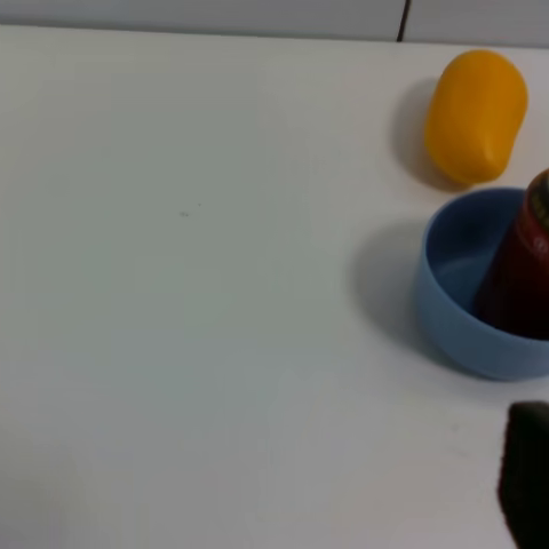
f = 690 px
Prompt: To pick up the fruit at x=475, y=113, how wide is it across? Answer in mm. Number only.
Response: 62

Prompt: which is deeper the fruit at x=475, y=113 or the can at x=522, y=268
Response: fruit

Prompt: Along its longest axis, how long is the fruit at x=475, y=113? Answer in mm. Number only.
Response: 101

